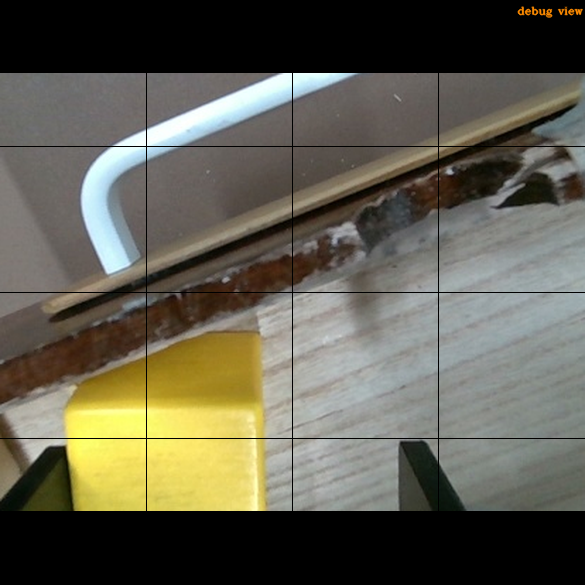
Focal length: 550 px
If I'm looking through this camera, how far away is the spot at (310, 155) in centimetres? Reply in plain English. Approximately 26.5 centimetres.
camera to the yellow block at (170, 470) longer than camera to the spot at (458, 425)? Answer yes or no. No.
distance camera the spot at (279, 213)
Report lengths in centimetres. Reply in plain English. It's roughly 13.1 centimetres from the lens.
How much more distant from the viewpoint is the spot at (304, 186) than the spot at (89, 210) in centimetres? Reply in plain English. The gap is 13.9 centimetres.
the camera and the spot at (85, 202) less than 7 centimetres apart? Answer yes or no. No.
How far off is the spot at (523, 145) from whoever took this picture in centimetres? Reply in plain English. Around 11.1 centimetres.
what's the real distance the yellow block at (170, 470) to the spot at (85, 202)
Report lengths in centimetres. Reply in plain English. approx 6.8 centimetres
